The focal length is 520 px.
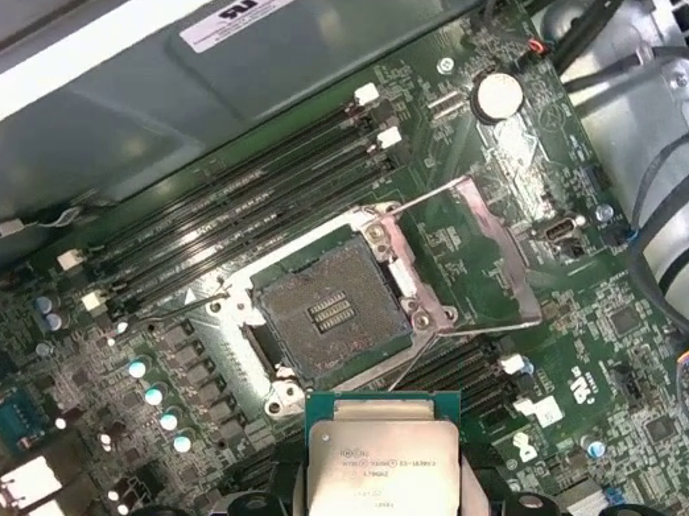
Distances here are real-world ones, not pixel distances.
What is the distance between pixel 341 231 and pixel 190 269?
0.072m

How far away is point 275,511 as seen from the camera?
0.104 m

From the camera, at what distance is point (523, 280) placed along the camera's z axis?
0.814 ft

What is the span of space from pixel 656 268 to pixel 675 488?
4.42 inches

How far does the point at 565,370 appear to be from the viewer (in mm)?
252

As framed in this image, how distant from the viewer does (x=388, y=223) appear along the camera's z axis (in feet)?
0.757

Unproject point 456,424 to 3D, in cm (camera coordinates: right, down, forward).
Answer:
(3.1, 4.7, 14.6)

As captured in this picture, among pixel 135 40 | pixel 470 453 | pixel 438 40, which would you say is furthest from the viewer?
pixel 438 40

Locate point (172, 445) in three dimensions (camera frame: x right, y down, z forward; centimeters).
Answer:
(-8.4, 9.2, 25.5)

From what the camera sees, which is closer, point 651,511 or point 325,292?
point 651,511

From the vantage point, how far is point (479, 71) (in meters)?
0.235

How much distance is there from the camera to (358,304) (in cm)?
24.5

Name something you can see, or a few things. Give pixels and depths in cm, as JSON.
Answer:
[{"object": "open socket", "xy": [329, 316], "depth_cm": 24.6}]

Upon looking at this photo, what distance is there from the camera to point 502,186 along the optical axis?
244 mm

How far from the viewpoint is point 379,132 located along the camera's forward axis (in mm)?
236

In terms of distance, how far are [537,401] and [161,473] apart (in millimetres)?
189

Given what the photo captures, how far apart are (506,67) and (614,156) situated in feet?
0.237

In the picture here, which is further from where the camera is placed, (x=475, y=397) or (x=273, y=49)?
(x=475, y=397)
